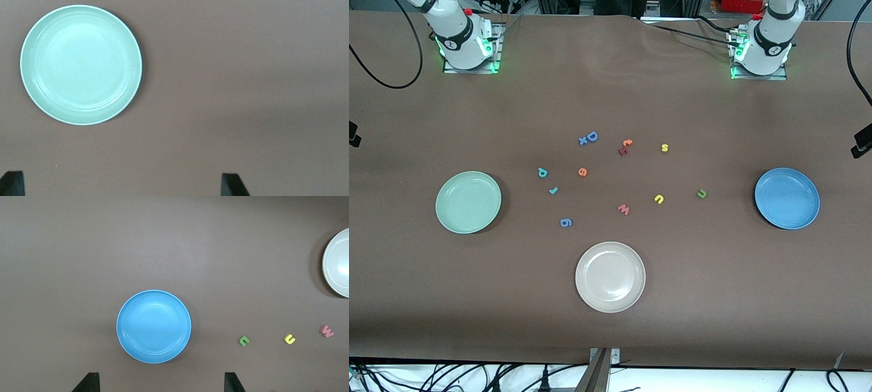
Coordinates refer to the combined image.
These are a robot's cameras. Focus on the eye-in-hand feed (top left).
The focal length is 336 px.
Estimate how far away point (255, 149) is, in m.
0.59
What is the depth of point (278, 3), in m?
0.55
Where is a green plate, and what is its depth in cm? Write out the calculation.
Position in the image: (81, 66)
Edges: (38, 21), (124, 108)
Apparent size = sqrt((124 - 38)^2 + (108 - 21)^2) = 122 px
Actual size ≈ 19.8 cm
Distance = focal length * actual size / apparent size = 336 * 19.8 / 122 = 54.5 cm
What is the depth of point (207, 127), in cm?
58.3
